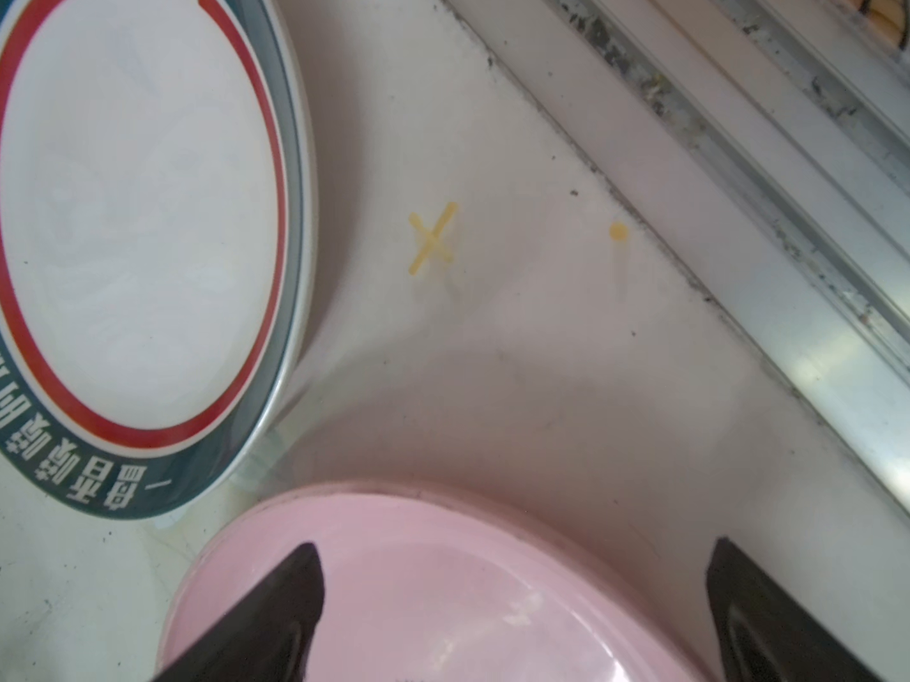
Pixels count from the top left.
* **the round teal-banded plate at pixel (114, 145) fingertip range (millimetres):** 202
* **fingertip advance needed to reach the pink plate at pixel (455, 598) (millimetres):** 25
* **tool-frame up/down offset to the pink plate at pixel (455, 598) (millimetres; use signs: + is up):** -53
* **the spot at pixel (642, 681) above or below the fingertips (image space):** below
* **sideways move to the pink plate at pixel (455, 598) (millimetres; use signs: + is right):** -20
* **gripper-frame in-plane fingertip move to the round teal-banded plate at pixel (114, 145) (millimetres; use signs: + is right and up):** (-154, 69)
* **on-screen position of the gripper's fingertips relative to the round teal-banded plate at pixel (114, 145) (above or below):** below
